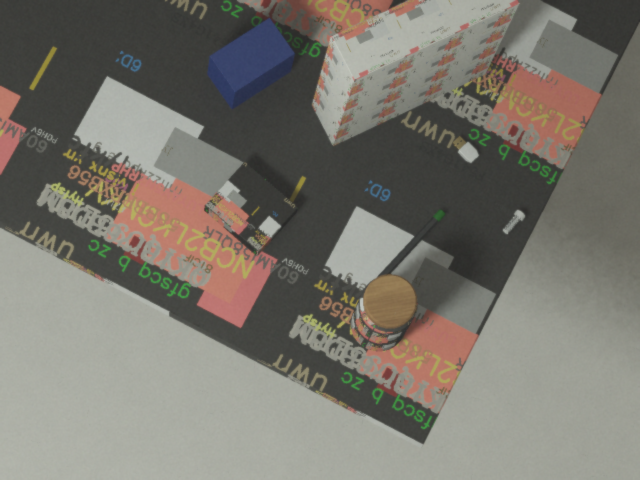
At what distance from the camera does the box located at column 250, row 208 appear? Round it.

3.1 m

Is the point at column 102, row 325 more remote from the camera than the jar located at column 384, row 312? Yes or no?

yes

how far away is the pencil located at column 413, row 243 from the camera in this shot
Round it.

3.2 m

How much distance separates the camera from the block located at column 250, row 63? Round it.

3.1 m

